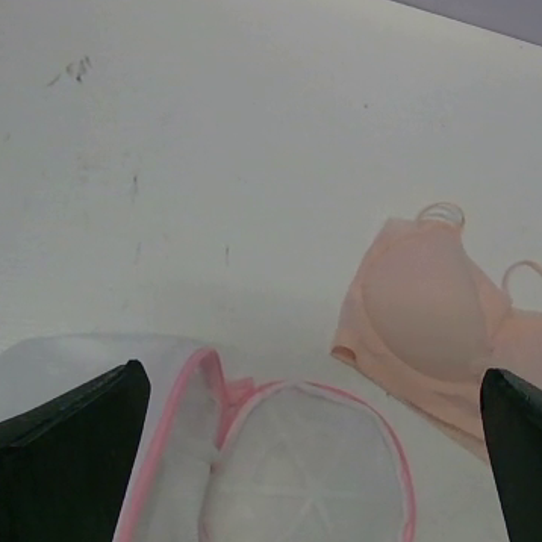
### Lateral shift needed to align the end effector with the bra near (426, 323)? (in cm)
Roughly 7.8 cm to the right for the bra near (426, 323).

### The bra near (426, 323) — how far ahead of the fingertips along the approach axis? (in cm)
22.3 cm or so.

